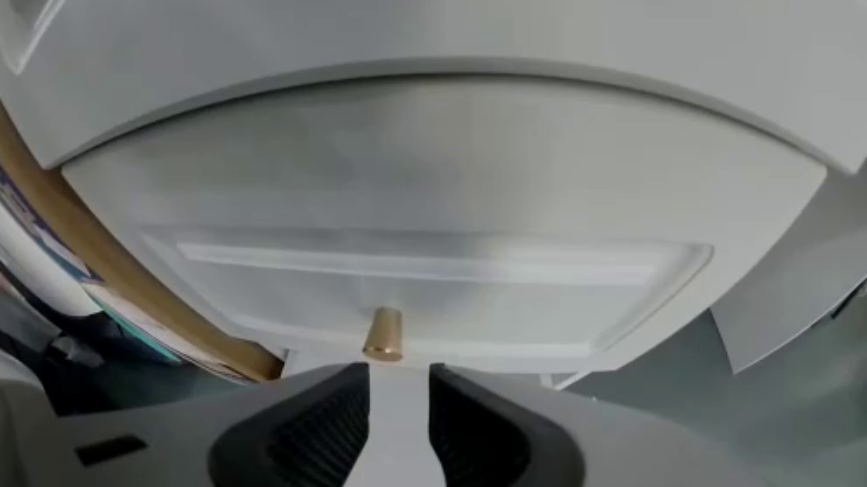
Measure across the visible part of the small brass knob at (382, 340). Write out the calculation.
Physical size ~ 2.8 cm
Opposite edges: (382, 308), (382, 362)
Apparent size = 362 - 308 = 54 px
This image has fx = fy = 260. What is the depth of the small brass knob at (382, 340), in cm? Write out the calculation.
Distance = focal length * physical size / apparent size = 260 * 2.8 / 54 = 13.5 cm
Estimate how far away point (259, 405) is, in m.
0.060
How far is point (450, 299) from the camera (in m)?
0.117
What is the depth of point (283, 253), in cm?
10.9
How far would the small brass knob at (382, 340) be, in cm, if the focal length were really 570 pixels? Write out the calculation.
Distance = focal length * physical size / apparent size = 570 * 2.8 / 54 = 29.6 cm
